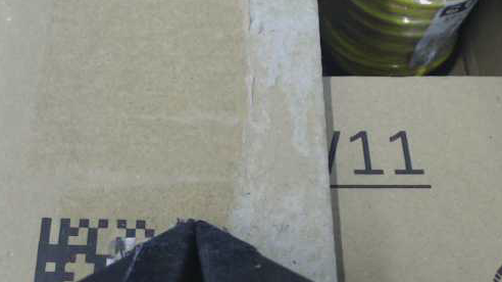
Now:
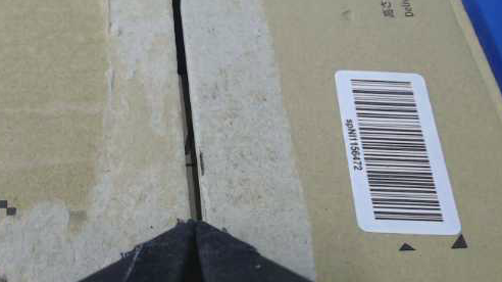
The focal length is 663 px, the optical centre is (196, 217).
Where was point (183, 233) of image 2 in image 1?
on the gripper
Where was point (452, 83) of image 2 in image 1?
out of view
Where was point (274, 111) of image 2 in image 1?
[428, 136]
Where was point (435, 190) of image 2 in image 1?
out of view
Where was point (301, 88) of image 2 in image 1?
[458, 110]
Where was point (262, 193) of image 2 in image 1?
[412, 232]
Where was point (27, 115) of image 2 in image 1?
[163, 124]
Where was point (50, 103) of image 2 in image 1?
[187, 111]
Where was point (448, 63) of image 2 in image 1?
out of view
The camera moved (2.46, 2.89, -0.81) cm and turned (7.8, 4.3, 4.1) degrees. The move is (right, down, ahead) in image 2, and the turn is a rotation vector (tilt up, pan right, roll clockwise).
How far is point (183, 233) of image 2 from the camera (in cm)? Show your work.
Match in image 1: it moves with the camera, so can't triangulate
Estimated depth ~ 15.0 cm
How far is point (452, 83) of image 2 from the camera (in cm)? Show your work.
Match in image 1: out of view, so can't triangulate
Estimated depth ~ 19.5 cm
